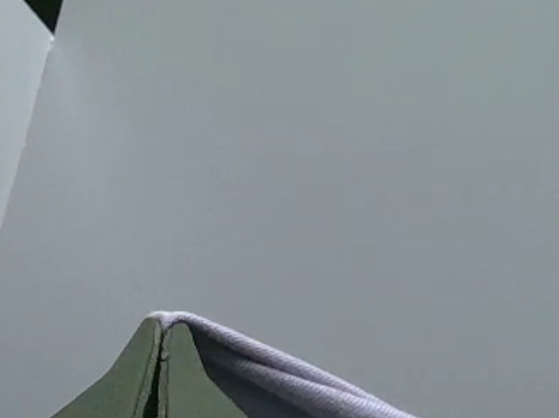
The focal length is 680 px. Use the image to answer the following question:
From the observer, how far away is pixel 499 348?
767 millimetres

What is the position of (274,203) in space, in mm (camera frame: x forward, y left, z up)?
(779, 8, 5)

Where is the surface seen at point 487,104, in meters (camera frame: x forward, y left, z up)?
(0.806, -0.232, 0.117)

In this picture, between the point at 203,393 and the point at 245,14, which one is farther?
the point at 245,14

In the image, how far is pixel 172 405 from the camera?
92mm

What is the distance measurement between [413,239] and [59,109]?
439mm

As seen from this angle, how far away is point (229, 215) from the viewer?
0.775 m

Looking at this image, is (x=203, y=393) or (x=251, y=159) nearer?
(x=203, y=393)

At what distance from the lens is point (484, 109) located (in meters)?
0.805

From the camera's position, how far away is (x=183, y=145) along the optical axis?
784 mm

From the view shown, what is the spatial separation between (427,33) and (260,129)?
221 millimetres

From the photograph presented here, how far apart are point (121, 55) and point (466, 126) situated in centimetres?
40.8

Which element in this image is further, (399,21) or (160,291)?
(399,21)

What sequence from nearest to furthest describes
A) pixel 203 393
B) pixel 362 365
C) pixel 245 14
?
pixel 203 393 < pixel 362 365 < pixel 245 14

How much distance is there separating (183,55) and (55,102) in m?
0.162

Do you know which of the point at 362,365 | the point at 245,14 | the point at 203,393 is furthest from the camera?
the point at 245,14

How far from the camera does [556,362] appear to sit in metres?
0.769

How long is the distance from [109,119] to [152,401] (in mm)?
725

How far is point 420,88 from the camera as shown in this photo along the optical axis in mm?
805

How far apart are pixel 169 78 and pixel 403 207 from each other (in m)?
0.309

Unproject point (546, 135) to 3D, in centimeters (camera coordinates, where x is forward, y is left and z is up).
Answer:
(80.4, -29.6, 8.1)

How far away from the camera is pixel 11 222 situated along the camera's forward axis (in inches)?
30.19

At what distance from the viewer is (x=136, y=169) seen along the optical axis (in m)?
0.779
